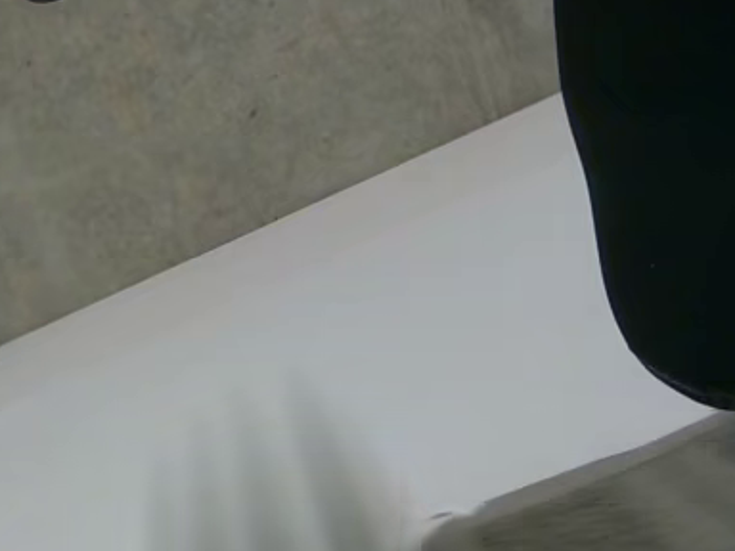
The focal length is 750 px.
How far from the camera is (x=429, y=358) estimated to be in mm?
391

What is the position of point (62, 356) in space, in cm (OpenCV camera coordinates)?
(-24.6, 6.6, 58.6)

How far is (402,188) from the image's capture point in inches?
25.56

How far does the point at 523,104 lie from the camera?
28.52 inches

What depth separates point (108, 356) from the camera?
550 millimetres

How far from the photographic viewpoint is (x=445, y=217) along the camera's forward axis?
0.558 meters

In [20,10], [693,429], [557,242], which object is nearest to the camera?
[693,429]

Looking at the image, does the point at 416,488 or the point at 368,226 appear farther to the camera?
the point at 368,226

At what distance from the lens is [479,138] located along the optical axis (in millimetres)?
695

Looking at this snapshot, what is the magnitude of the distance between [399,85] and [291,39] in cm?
10.8

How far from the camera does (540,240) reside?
0.468 m

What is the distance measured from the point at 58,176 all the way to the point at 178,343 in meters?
0.227

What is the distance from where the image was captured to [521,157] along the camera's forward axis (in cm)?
60.9

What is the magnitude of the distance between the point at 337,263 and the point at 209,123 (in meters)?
0.204

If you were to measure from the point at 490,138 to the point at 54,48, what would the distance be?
389 mm

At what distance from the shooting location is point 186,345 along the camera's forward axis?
20.25 inches

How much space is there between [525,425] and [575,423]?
0.020 metres

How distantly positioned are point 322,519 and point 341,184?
0.437m

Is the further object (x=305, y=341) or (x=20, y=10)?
(x=20, y=10)

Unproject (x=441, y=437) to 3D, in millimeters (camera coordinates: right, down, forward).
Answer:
(30, 68, 329)

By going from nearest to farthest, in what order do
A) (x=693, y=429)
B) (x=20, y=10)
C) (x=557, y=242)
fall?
(x=693, y=429)
(x=557, y=242)
(x=20, y=10)

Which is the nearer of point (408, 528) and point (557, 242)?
point (408, 528)

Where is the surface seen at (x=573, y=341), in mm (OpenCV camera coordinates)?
(93, 30, 359)
